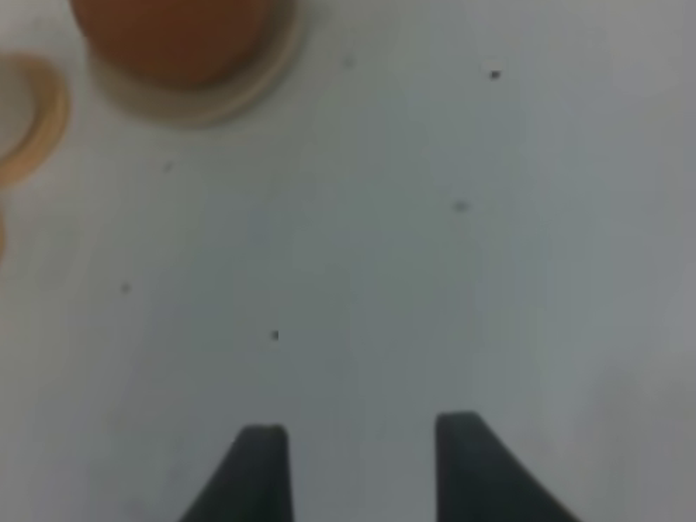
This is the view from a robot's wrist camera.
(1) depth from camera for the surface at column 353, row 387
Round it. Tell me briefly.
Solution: From the viewpoint of this photo, the surface at column 353, row 387 is 32 cm away.
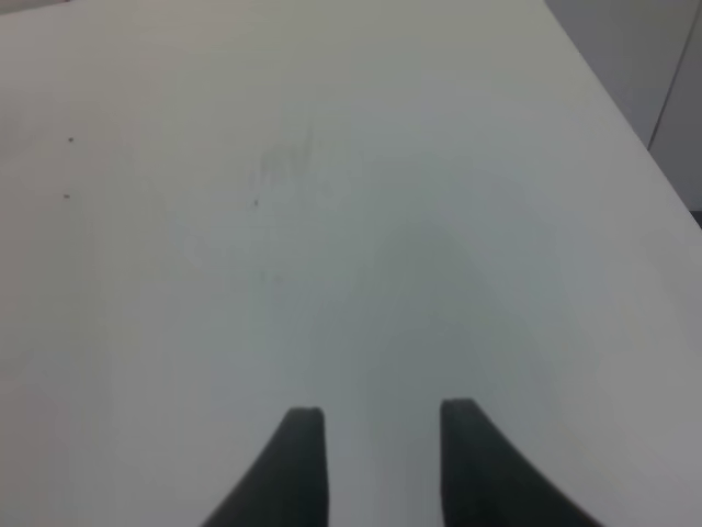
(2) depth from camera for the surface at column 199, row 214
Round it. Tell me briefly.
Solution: From the viewpoint of this photo, the surface at column 199, row 214 is 46 cm away.
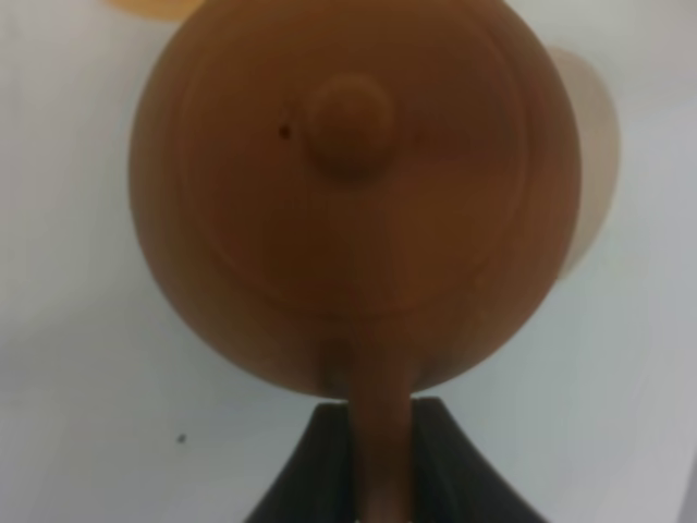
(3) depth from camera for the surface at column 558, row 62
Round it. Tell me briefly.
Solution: From the viewpoint of this photo, the surface at column 558, row 62 is 28 cm away.
